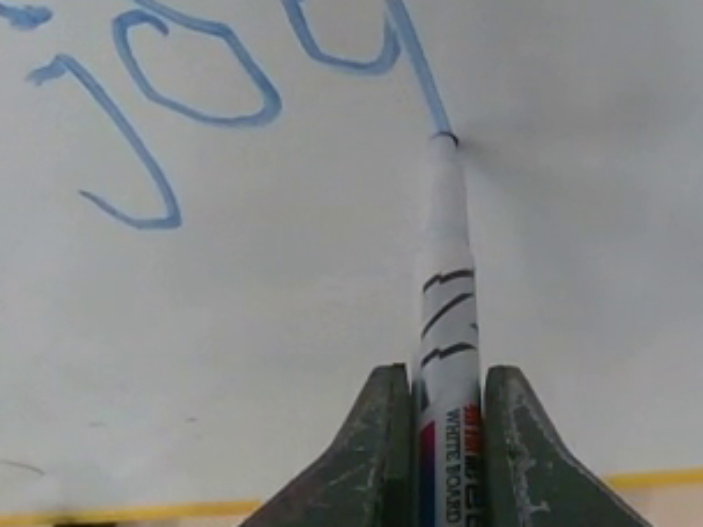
estimated depth of the spot at (586, 509): 0.088 m
the spot at (523, 359) range from camera: 0.230 m
deeper of the spot at (502, 276) and the spot at (472, 31): the spot at (502, 276)
distance from the spot at (502, 276) to the spot at (586, 509): 0.123 m
